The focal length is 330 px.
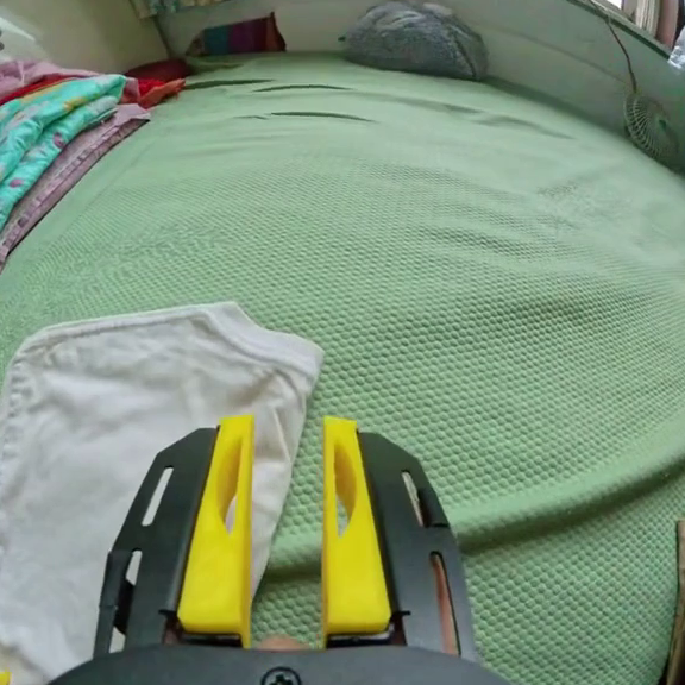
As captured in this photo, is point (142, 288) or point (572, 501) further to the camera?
point (142, 288)

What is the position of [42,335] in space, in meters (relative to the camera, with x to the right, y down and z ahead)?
(-0.280, -0.026, 0.238)

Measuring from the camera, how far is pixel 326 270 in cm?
27.9

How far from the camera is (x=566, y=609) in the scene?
0.140 meters

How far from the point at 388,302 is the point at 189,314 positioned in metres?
0.153

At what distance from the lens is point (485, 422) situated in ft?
0.689

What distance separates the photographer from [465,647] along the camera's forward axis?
45 mm

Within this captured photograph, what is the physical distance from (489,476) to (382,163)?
36.9cm

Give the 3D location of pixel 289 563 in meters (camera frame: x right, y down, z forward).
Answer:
(-0.027, 0.119, 0.153)

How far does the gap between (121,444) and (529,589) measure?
0.943ft

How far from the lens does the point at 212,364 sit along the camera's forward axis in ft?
0.739

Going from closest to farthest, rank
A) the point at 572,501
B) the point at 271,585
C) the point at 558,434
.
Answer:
the point at 271,585
the point at 572,501
the point at 558,434

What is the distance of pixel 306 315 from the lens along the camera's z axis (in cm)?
25.0

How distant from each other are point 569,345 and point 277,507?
26.0cm

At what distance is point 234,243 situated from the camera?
301 mm

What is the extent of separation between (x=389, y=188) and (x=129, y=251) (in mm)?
285

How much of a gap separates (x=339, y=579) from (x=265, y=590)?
134mm

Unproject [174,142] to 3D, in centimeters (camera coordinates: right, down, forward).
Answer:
(-26.8, -36.5, 49.4)

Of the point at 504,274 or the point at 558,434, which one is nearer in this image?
the point at 558,434

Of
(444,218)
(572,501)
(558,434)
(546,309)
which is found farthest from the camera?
(444,218)

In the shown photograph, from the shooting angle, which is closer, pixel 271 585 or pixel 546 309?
pixel 271 585

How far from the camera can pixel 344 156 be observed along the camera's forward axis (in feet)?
1.338

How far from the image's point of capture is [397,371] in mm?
229
